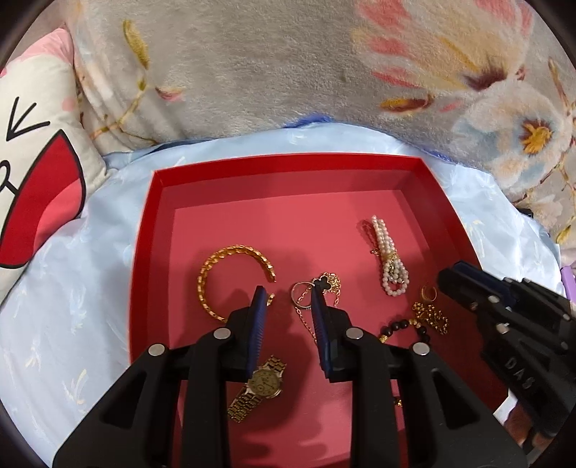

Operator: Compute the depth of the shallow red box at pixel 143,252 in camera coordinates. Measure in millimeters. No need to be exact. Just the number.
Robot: 119
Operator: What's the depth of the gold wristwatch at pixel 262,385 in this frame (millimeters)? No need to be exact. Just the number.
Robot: 109
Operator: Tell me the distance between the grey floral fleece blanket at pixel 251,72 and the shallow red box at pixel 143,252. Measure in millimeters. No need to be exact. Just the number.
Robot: 187
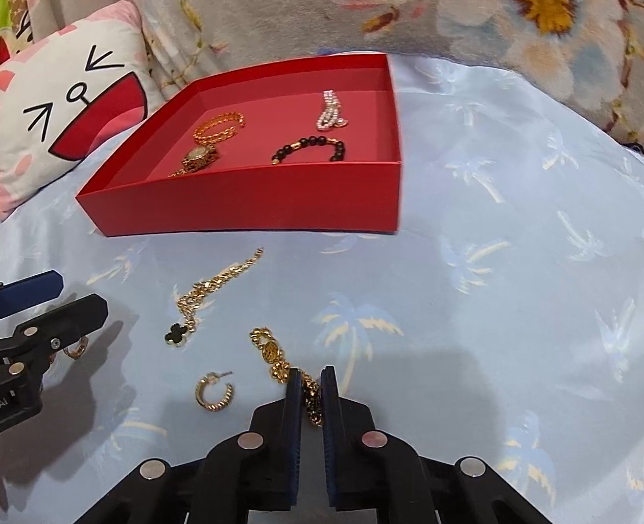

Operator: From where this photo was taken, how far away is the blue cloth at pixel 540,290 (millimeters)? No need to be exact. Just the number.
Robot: 147
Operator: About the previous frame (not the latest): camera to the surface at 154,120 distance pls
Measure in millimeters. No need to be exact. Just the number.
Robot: 220
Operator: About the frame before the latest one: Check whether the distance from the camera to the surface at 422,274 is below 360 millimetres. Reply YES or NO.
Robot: YES
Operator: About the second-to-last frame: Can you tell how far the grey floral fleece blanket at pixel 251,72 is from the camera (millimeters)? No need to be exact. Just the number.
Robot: 174
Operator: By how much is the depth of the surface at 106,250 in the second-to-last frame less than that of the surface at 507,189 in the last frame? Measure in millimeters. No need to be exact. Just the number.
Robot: 51
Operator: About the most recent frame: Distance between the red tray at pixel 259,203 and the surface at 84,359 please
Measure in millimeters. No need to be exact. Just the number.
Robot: 143
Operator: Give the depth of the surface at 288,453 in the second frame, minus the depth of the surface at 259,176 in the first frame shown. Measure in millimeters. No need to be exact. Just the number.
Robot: -105
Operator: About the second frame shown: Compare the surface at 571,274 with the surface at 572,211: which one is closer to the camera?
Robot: surface at 571,274
